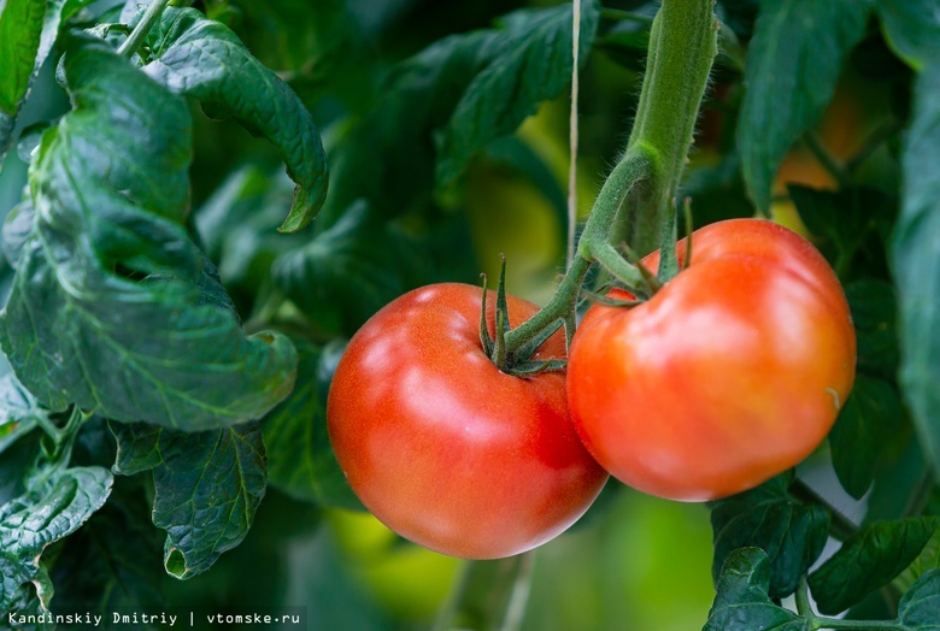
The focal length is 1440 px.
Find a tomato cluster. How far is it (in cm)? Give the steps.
Position in the image: (610, 404)
Edges: (339, 461), (852, 331)
Apparent span = sqrt((852 - 339)**2 + (461 - 331)**2) = 529 px
Real span ~ 14.1 cm
Depth = focal length * real span / apparent span = 1440 * 14.1 / 529 = 38.4 cm
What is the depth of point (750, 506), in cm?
46.1
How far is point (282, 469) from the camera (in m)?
0.552
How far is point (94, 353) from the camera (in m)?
0.369
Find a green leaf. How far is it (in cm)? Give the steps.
Position in the image: (240, 98)
Edges: (163, 13), (324, 196)
Apparent span = sqrt((324 - 163)**2 + (196 - 13)**2) = 244 px
Real span ~ 6.9 cm
Depth = focal length * real span / apparent span = 1440 * 6.9 / 244 = 40.7 cm
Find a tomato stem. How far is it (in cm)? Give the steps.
Position in the image: (586, 252)
Edges: (523, 358), (644, 151)
Apparent span = sqrt((644 - 523)**2 + (358 - 151)**2) = 240 px
Real span ~ 6.8 cm
Depth = focal length * real span / apparent span = 1440 * 6.8 / 240 = 40.8 cm
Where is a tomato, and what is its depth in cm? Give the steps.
Position in the image: (717, 366)
Edges: (597, 458), (833, 275)
Apparent span = sqrt((833 - 597)**2 + (458 - 275)**2) = 299 px
Real span ~ 7.6 cm
Depth = focal length * real span / apparent span = 1440 * 7.6 / 299 = 36.6 cm
